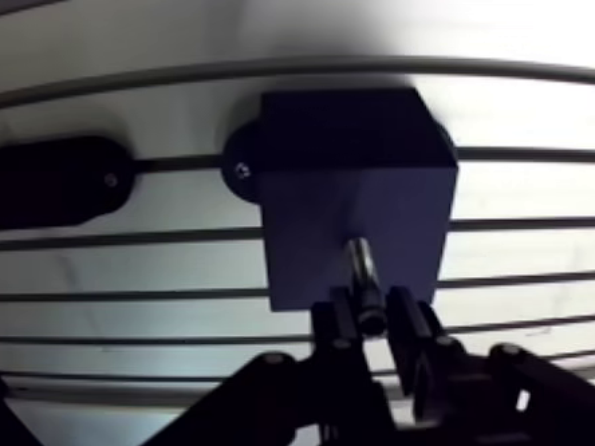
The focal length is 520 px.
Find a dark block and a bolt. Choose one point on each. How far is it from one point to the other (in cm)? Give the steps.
Dark block: pixel (350, 181), depth: about 18.5 cm
Bolt: pixel (363, 272), depth: about 18.3 cm
Offset in the image plane: about 3.3 cm
Depth offset = 18.5 - 18.3 = 0.2 cm
Distance = sqrt(offset in the image plane^2 + depth offset^2) = sqrt(3.3^2 + 0.2^2) = 3.3 cm
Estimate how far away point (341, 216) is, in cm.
19.5
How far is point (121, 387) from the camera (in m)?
0.415
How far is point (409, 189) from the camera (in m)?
0.187
